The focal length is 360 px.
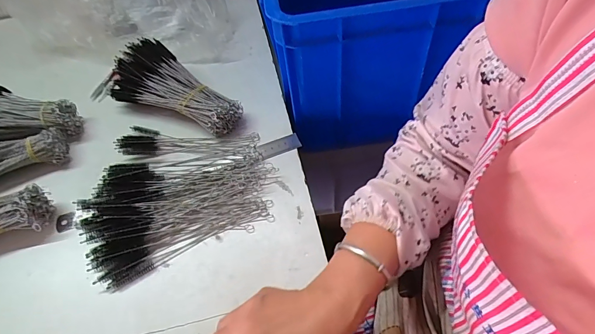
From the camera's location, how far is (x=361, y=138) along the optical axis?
564 millimetres

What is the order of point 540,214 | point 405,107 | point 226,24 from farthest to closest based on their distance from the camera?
1. point 226,24
2. point 405,107
3. point 540,214

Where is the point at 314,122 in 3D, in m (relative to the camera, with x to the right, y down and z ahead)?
(0.025, -0.066, 0.534)

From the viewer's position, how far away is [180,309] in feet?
1.256

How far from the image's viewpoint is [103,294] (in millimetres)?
397

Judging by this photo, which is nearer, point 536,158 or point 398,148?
point 536,158

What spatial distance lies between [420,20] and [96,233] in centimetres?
44.6

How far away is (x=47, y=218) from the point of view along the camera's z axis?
44.6 centimetres

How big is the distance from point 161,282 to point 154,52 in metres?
0.339

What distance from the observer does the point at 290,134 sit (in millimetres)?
513

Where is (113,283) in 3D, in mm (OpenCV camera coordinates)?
(-207, 131, 402)

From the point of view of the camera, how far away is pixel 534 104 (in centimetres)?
21.1

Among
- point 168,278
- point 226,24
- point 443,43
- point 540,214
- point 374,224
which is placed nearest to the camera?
point 540,214

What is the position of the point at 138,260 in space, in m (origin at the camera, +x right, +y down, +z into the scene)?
(-0.182, 0.107, 0.410)

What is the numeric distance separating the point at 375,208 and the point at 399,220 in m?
0.028

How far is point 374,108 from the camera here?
0.525 meters

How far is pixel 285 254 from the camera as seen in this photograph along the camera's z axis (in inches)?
16.23

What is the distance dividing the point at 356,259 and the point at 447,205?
0.106 m

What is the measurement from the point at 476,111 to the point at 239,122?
0.333 m

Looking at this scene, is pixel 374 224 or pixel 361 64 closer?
pixel 374 224

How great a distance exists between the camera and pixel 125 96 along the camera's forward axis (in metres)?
0.545

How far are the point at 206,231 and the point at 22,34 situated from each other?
556 millimetres

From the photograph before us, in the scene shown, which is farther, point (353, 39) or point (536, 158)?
point (353, 39)
